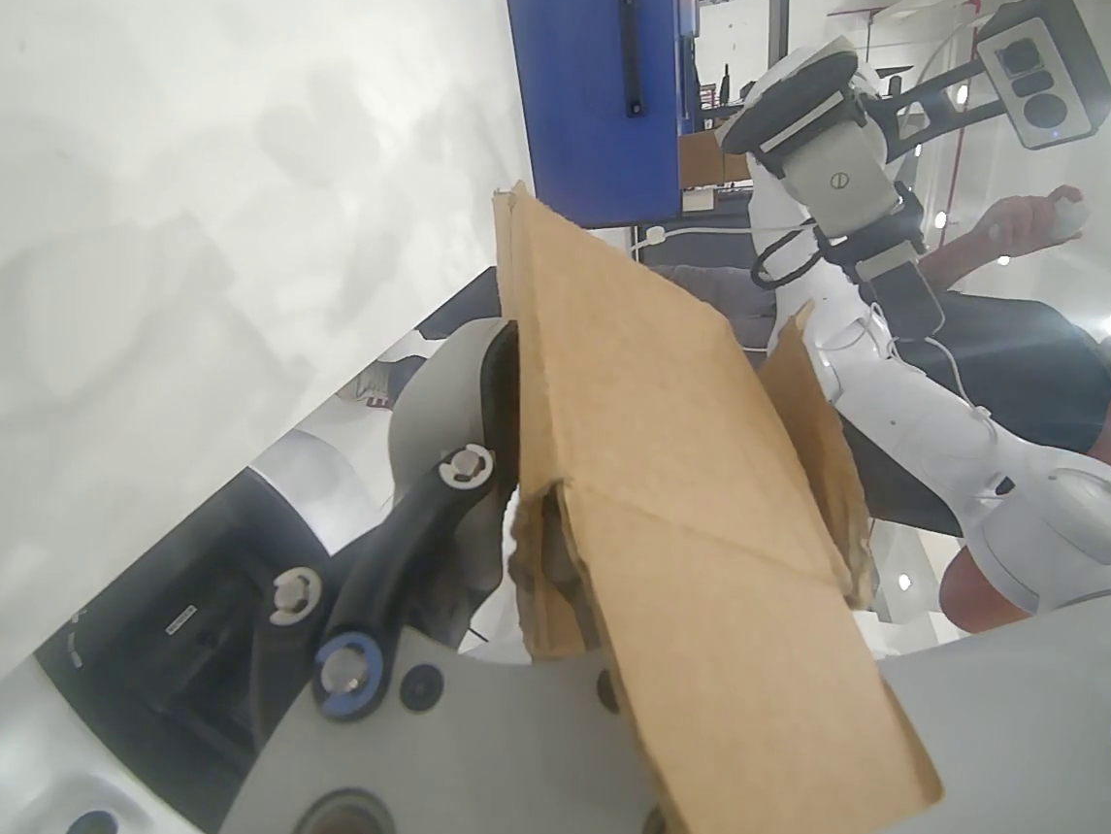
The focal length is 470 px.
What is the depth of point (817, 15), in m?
6.257
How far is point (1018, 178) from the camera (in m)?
4.932
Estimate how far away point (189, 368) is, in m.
0.209
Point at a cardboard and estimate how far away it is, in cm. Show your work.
Position in the image: (701, 162)
Edge pixels: (708, 130), (716, 185)
Size in pixels = √((716 - 708)² + (185 - 130)²) = 56 px
Real size ≈ 8.5 cm
Depth = focal length × real size / size in pixels = 470 × 8.5 / 56 = 71.3 cm
